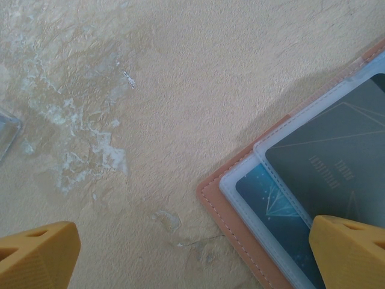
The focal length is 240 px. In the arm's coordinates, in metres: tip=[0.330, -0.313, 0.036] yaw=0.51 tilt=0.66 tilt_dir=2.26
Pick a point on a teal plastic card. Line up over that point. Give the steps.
Teal plastic card: at (274, 207)
Where the gripper would land: (197, 222)
Error right in the picture ≈ 0.033 m
Error up in the picture ≈ 0.008 m
Picture right, in the arm's axes = (cos(yaw), sin(yaw)) = (cos(0.51), sin(0.51)) = (0.873, 0.488)
Picture up, in the arm's axes = (-sin(yaw), cos(yaw)) = (-0.488, 0.873)
Move = error right × picture right + error up × picture up = 0.033 × (0.873, 0.488) + 0.008 × (-0.488, 0.873) = (0.025, 0.023) m
Target = tip + move = (0.330, -0.313) + (0.025, 0.023) = (0.355, -0.290) m
Length of the move = √(0.025² + 0.023²) = 0.034 m
Already lined up (within 0.02 m)? 0.034 ≥ 0.02, so no
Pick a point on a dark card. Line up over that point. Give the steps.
Dark card: at (336, 163)
Where the gripper would land: (197, 222)
Error right in the picture ≈ 0.059 m
Error up in the picture ≈ 0.026 m
Picture right, in the arm's axes = (cos(yaw), sin(yaw)) = (cos(0.51), sin(0.51)) = (0.873, 0.488)
Picture up, in the arm's axes = (-sin(yaw), cos(yaw)) = (-0.488, 0.873)
Move = error right × picture right + error up × picture up = 0.059 × (0.873, 0.488) + 0.026 × (-0.488, 0.873) = (0.039, 0.051) m
Target = tip + move = (0.330, -0.313) + (0.039, 0.051) = (0.369, -0.262) m
Length of the move = √(0.039² + 0.051²) = 0.064 m
Already lined up (within 0.02 m)? 0.064 ≥ 0.02, so no
